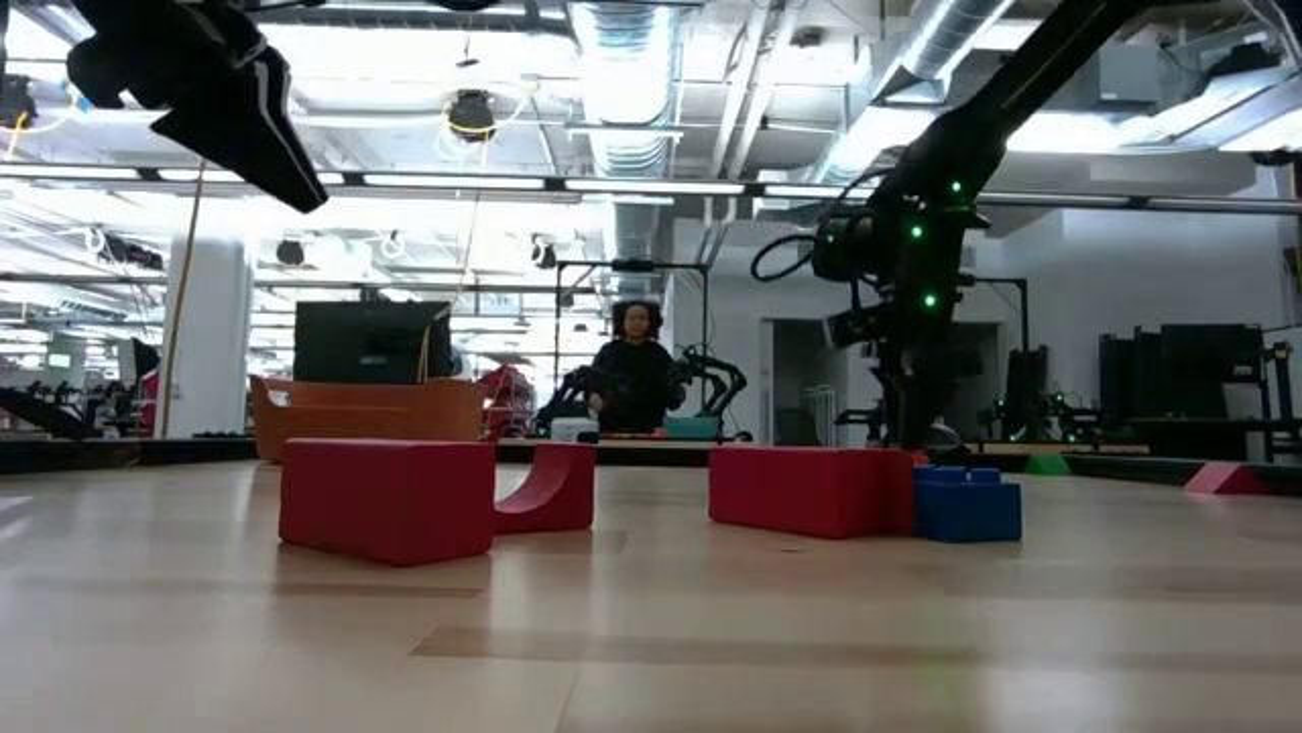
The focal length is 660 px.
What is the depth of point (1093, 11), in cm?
50.5
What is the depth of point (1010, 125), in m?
0.556
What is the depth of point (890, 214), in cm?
62.2
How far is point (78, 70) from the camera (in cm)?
26.5
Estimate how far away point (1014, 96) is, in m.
0.540
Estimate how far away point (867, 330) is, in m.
0.569
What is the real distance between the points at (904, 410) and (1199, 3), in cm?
37.6
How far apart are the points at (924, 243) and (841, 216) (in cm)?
10.2
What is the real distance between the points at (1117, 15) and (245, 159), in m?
0.615
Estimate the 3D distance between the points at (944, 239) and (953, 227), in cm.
1.3
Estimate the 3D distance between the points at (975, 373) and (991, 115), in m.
0.220
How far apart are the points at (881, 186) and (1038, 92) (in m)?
0.136
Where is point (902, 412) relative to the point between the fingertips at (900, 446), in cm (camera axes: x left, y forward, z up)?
1.3, -3.9, 3.5
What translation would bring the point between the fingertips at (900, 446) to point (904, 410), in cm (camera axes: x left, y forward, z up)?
1.2, -4.1, 3.7
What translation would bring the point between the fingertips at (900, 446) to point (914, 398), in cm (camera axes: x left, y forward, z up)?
0.3, -4.1, 4.7
